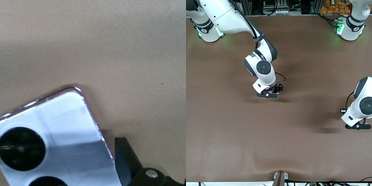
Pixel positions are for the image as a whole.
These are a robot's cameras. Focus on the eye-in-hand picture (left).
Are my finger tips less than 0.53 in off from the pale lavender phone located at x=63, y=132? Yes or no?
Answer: No
